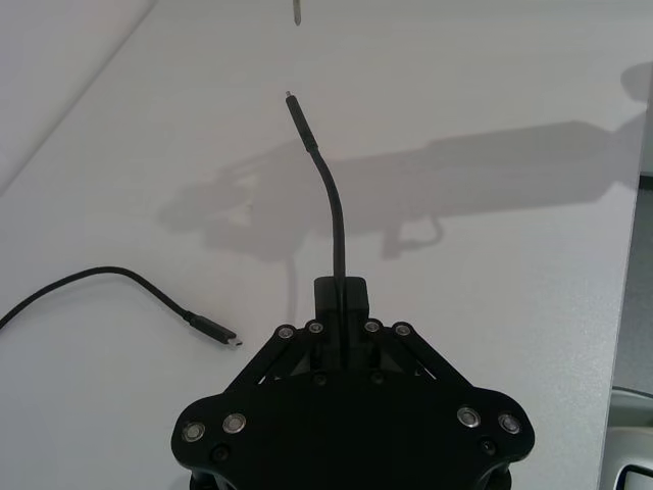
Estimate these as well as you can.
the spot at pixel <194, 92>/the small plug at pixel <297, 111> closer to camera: The small plug at pixel <297, 111>
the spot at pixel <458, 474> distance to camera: 8.5 cm
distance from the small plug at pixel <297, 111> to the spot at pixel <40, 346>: 26.0 cm
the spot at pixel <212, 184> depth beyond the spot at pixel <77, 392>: 6.7 cm
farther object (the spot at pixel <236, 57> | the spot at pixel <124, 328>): The spot at pixel <236, 57>
